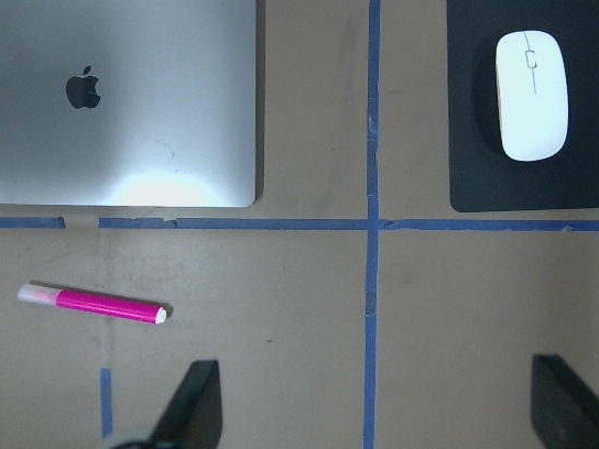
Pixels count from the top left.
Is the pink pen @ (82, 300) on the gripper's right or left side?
left
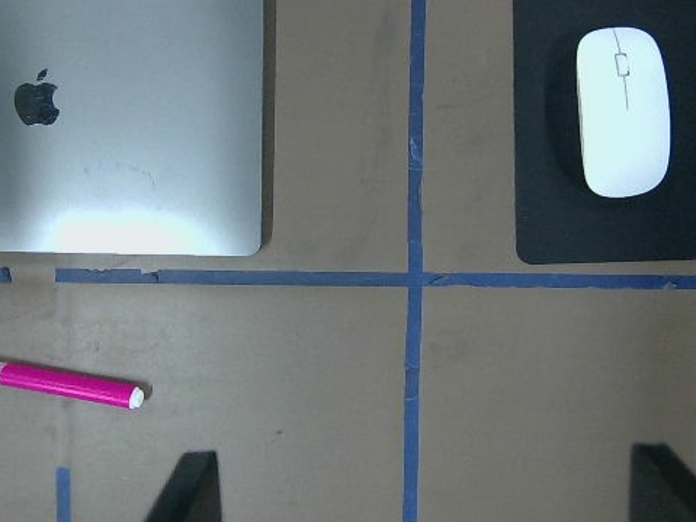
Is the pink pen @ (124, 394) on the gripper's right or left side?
left
